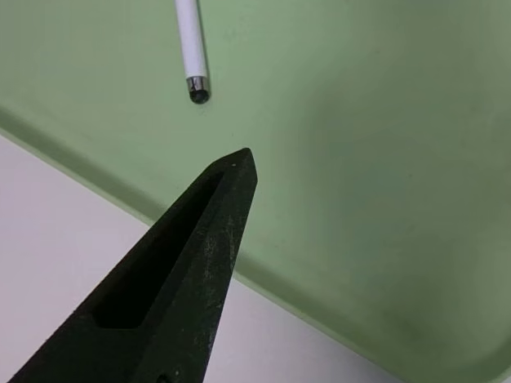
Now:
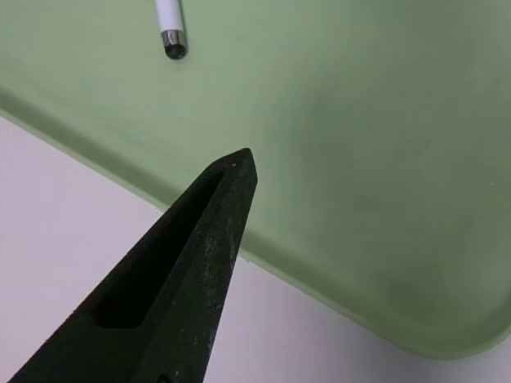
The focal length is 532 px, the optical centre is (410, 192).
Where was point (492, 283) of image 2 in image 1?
[496, 322]
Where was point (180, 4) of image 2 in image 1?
[205, 51]
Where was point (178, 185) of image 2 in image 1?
hidden
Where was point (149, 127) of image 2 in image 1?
[172, 166]
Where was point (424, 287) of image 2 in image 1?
[431, 325]
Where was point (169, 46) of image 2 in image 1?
[193, 92]
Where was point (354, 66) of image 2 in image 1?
[369, 113]
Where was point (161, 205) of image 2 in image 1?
hidden
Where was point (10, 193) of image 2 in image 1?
[36, 226]
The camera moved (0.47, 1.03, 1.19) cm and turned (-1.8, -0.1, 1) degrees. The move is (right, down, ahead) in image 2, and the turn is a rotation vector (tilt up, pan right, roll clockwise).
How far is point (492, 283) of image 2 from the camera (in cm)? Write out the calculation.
Match in image 1: (496, 322)
Lens distortion: small
With the camera's turn undone = (496, 322) rotated by (1.8, 0.1, -1) degrees = (498, 303)
Disparity in y = 303 − 283 = 20 px
Pixels from centre = 303 − 192 = 111 px
Depth = (focal length × move down − pixels from centre × move ahead) ÷ disparity = (532 × 1.03 − 111 × 1.19) ÷ 20 = (547.96 − 132.09) ÷ 20 = 415.87 ÷ 20 = 20.8 cm
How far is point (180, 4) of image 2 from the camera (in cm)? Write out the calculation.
Match in image 1: (205, 51)
Lens distortion: small
With the camera's turn undone = (205, 51) rotated by (1.8, 0.1, -1) degrees = (202, 37)
Disparity in y = 37 − 4 = 33 px
Pixels from centre = 37 − 192 = -155 px
Depth = (focal length × move down − pixels from centre × move ahead) ÷ disparity = (532 × 1.03 − (-155) × 1.19) ÷ 33 = (547.96 − (-184.45)) ÷ 33 = 732.41 ÷ 33 = 22.2 cm
